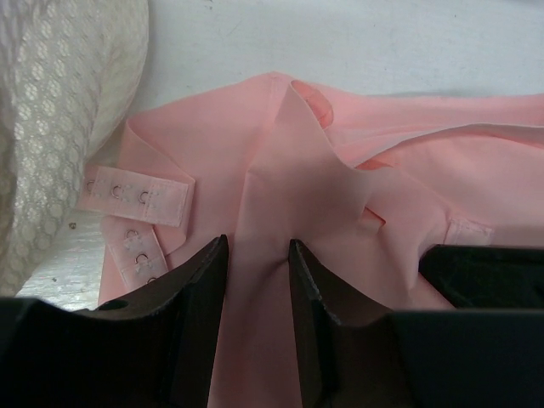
**Question:** Straight-line distance, the surface at (114, 382) to the surface at (53, 98)? Reply in plain English.
**Answer:** The actual distance between the surface at (114, 382) and the surface at (53, 98) is close to 2.5 inches.

**Question:** From where this photo was taken, how far away is the surface at (53, 98)? Reply in plain English.
**Answer:** In this image, the depth of the surface at (53, 98) is roughly 3.0 inches.

**Question:** Tell me how far it is between the surface at (453, 148) and the surface at (40, 223). Reply in plain English.
**Answer:** A straight line from the surface at (453, 148) to the surface at (40, 223) would be 7.9 inches long.

**Question:** Find out if the surface at (289, 230) is farther than 10 inches from the camera
Reply YES or NO.
**Answer:** NO

**Question:** Say which is nearer to the lens: the surface at (114, 382) or the surface at (453, 148). Reply in plain English.
**Answer:** The nearer to the camera, of the surface at (114, 382) and the surface at (453, 148), is the surface at (114, 382).

**Question:** Along the viewing direction, how far away is the surface at (40, 223)? Reply in plain English.
**Answer:** The depth of the surface at (40, 223) is 3.3 inches.

